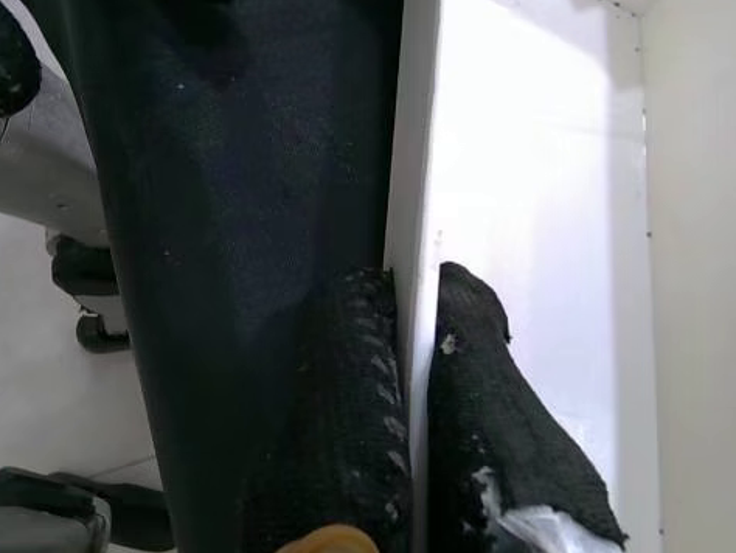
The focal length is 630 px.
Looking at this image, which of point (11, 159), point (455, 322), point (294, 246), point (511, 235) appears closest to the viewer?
point (455, 322)

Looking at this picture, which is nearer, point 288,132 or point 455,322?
point 455,322

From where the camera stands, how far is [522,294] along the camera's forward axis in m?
0.15

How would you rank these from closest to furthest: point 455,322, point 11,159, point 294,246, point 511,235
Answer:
point 455,322
point 294,246
point 511,235
point 11,159

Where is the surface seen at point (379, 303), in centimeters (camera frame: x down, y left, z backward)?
(0.3, -0.1, -8.0)

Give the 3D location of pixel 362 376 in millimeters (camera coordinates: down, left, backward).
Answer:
(10, 1, -66)

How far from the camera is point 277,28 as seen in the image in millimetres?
130

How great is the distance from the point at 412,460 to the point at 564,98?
0.423ft

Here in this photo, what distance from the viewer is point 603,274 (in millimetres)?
161

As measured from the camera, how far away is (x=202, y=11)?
0.421ft

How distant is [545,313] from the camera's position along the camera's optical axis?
0.498ft

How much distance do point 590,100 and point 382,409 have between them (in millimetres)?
137

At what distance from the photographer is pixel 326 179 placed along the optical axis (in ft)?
0.40

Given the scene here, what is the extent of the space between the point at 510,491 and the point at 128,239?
0.09m

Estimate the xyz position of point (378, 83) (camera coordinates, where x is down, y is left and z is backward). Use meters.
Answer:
(-0.039, -0.002, -0.129)

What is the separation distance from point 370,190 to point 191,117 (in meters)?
0.04

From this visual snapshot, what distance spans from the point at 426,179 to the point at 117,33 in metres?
0.08

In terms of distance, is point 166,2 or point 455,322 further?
point 166,2

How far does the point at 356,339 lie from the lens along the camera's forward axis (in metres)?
0.07

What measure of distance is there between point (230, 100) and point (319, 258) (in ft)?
0.12

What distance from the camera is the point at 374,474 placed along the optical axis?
5.9 centimetres

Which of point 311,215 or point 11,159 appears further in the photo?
point 11,159

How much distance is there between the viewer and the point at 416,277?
0.255 feet
